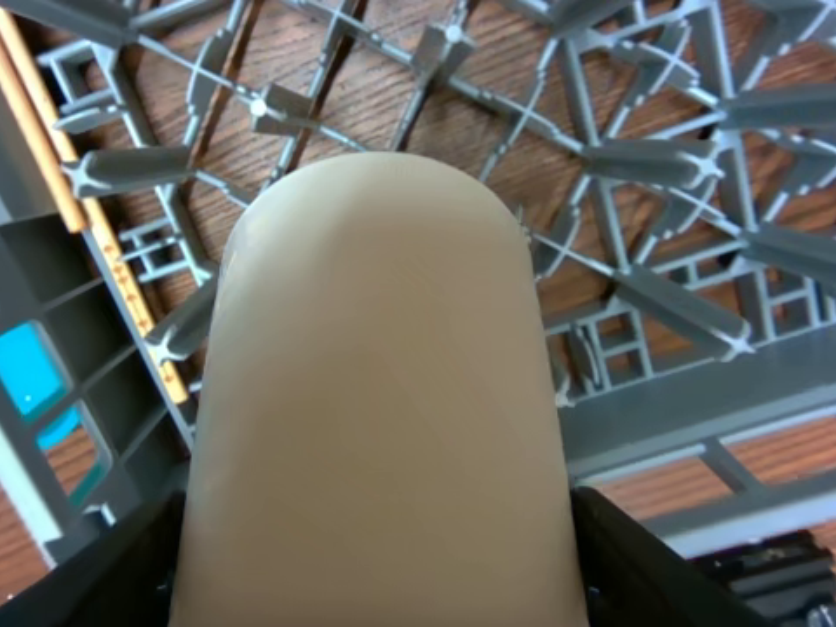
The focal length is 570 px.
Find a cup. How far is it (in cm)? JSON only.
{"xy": [380, 384], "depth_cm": 8.0}
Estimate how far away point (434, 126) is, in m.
0.230
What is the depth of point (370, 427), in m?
0.077
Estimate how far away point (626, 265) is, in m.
0.228
